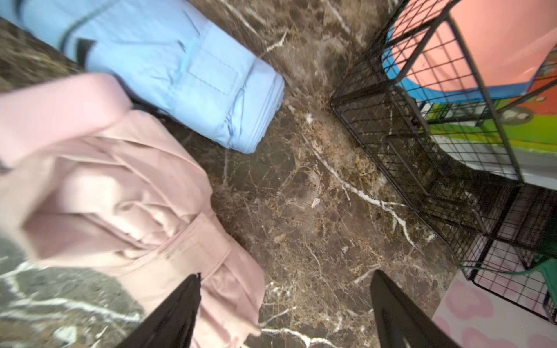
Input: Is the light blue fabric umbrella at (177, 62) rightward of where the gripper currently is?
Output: no
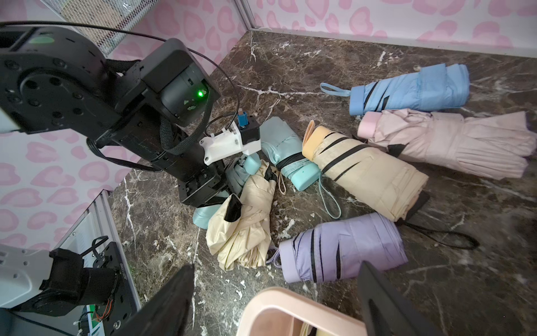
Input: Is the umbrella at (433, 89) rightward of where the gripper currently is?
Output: yes
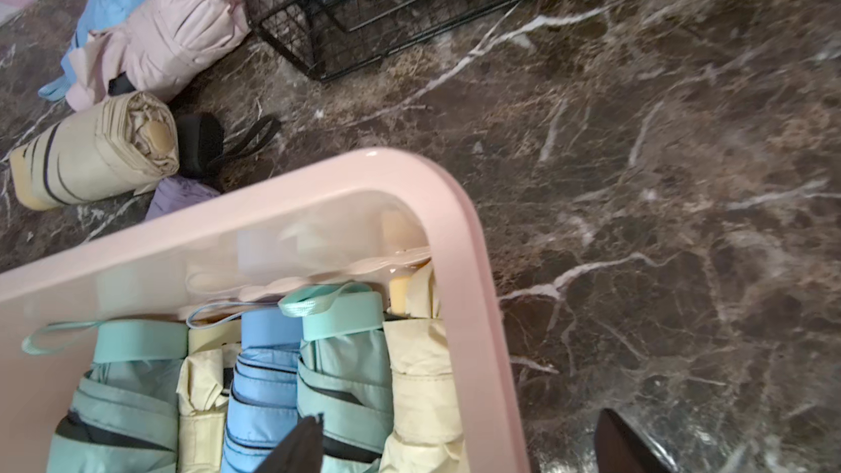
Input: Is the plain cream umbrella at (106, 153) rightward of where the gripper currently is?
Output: no
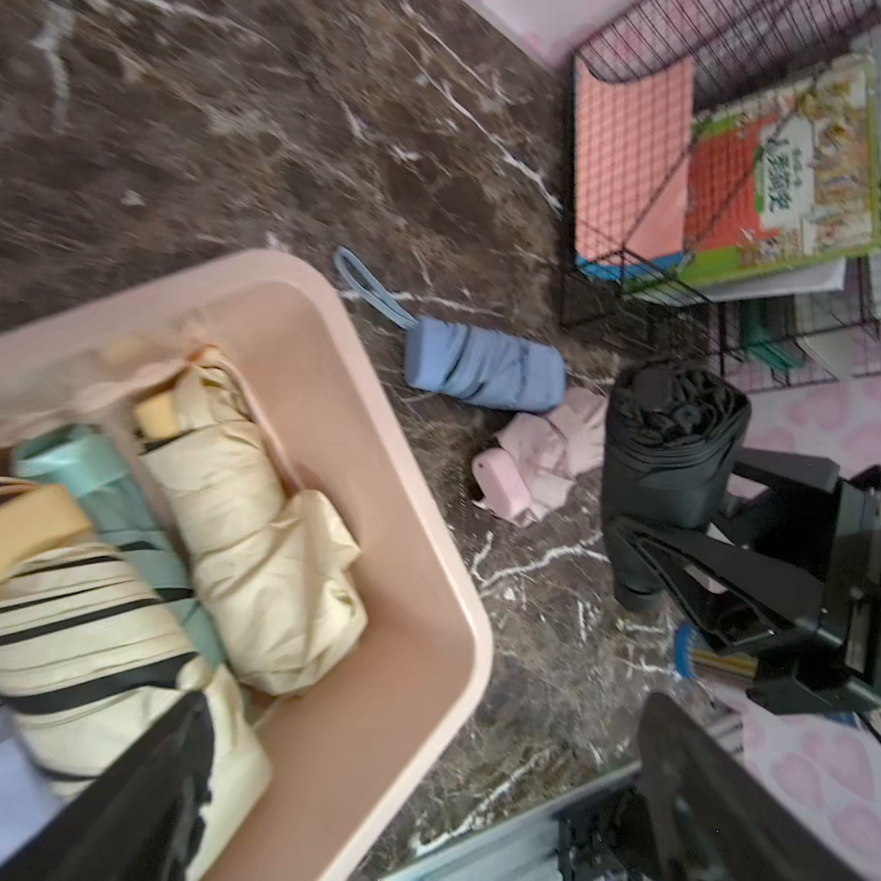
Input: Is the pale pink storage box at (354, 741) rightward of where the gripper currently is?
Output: no
